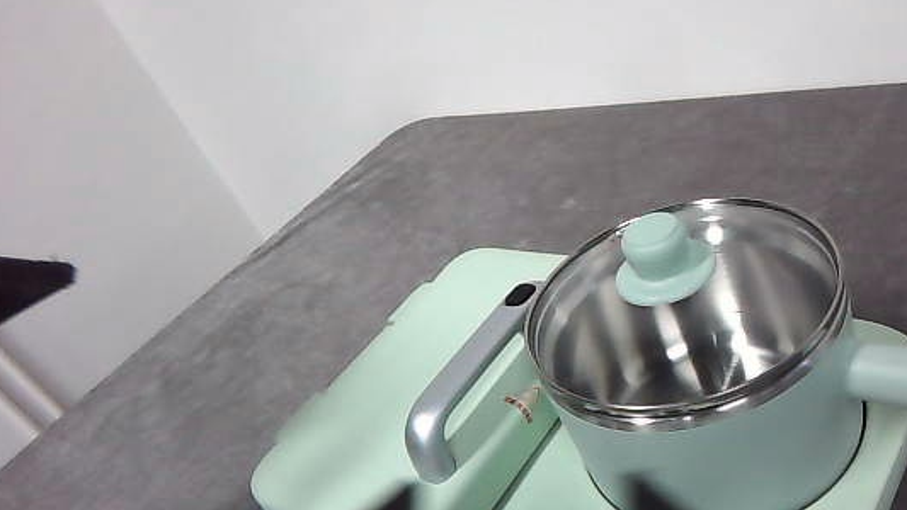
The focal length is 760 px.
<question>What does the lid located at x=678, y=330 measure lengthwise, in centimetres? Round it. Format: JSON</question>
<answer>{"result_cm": 16}</answer>
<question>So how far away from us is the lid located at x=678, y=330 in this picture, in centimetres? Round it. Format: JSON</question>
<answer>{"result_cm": 37}</answer>
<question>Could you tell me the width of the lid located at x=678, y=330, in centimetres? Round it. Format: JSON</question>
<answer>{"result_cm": 10}</answer>
